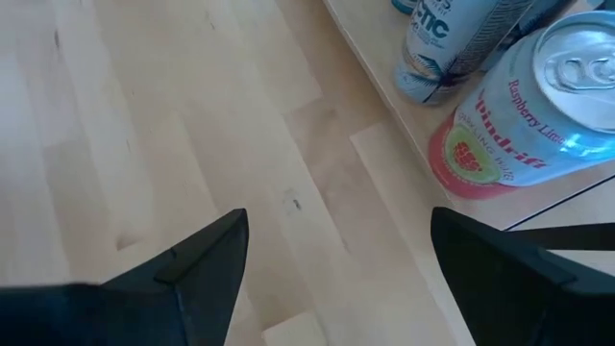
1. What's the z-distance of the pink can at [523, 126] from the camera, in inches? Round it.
5
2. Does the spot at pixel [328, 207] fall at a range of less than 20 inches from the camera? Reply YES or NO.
YES
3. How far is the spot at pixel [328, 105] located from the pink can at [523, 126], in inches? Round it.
8
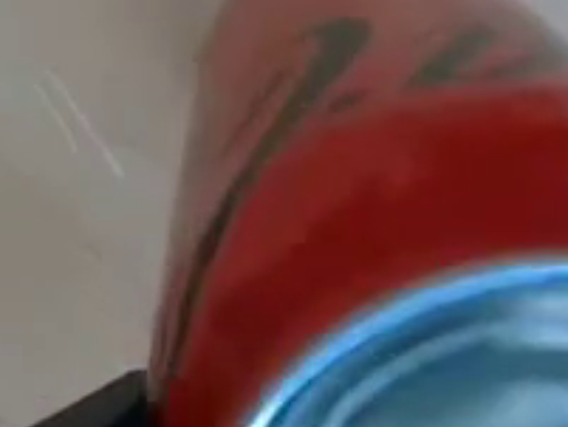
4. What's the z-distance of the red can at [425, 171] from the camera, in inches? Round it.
3
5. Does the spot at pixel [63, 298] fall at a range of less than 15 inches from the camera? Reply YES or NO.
YES
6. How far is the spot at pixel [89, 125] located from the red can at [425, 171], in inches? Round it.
5
